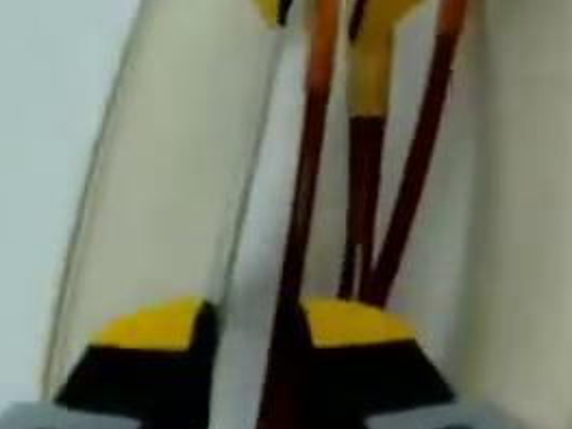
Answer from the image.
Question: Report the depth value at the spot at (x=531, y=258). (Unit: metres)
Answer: 0.131 metres

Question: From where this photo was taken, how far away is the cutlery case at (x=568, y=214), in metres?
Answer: 0.131 metres

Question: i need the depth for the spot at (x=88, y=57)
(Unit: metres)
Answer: 0.155 metres

